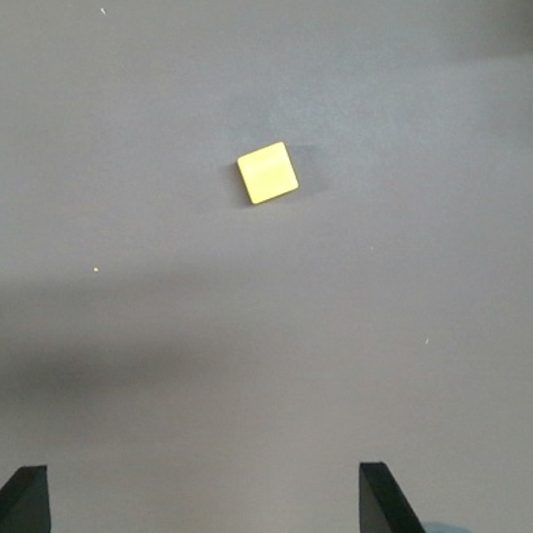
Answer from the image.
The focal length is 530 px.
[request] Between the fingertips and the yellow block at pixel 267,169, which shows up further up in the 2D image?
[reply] the yellow block at pixel 267,169
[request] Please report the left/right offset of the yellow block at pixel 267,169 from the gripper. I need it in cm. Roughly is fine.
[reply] right: 4 cm
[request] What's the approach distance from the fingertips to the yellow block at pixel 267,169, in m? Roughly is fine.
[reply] 0.40 m
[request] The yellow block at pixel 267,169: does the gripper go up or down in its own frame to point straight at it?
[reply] up
